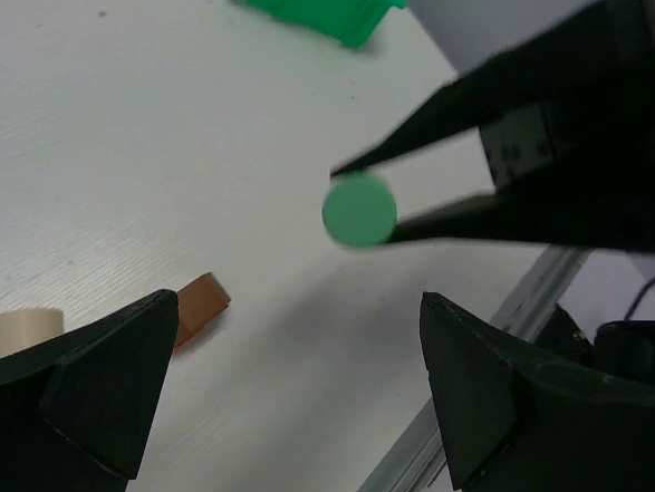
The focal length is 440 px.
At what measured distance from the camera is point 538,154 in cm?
18.4

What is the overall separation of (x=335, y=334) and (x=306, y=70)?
290 mm

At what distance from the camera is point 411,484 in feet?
1.284

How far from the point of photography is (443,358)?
121 millimetres

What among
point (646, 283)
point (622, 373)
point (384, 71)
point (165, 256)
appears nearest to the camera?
point (165, 256)

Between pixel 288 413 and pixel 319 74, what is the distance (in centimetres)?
36.0

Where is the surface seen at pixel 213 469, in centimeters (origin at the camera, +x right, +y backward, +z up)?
(-8.6, -32.5, -16.9)

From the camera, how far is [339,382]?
39.4 centimetres

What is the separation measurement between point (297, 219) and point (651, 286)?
567mm

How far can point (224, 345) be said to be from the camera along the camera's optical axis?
0.357m

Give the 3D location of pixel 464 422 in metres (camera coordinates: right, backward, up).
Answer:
(0.033, -0.105, -0.042)

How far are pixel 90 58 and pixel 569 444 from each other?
443mm

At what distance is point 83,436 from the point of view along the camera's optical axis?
0.087m

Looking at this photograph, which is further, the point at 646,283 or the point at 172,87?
the point at 646,283

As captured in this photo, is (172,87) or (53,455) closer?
(53,455)

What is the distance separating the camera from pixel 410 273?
469 mm

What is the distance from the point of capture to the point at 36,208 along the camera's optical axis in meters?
0.322

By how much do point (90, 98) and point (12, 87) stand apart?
5.6 cm

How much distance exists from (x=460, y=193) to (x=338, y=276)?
0.210 meters

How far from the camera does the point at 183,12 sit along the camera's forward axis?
437 mm

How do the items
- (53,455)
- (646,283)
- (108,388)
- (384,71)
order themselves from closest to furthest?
(53,455)
(108,388)
(384,71)
(646,283)

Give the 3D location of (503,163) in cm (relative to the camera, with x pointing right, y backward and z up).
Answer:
(8.2, -20.7, 3.9)

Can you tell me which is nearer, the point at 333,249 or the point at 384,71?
the point at 333,249
